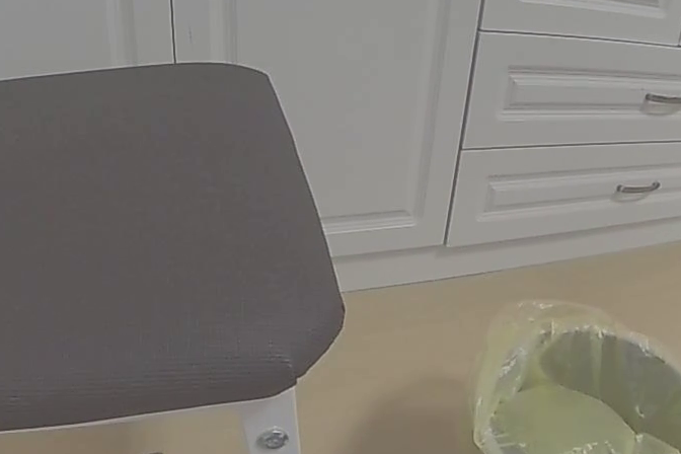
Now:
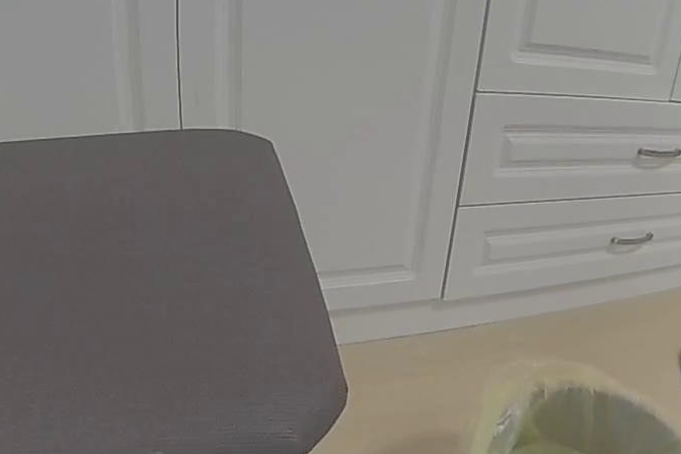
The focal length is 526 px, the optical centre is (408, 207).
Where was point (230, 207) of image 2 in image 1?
[224, 133]
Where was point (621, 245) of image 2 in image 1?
[627, 194]
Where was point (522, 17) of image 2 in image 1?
out of view
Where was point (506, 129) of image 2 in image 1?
[510, 70]
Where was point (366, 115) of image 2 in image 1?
[366, 54]
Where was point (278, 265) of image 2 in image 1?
[272, 186]
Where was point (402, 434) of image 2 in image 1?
[405, 381]
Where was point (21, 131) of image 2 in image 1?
[13, 76]
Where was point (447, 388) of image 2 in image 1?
[450, 336]
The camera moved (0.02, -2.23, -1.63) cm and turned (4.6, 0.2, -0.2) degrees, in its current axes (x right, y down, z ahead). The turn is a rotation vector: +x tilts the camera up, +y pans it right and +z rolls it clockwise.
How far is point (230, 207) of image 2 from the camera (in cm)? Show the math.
Same point in image 1: (224, 133)
Lens distortion: too large to triangulate
Depth by eye ≈ 35.2 cm
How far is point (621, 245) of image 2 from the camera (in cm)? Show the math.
Same point in image 1: (627, 194)
Lens distortion: too large to triangulate
Depth by eye ≈ 100.3 cm
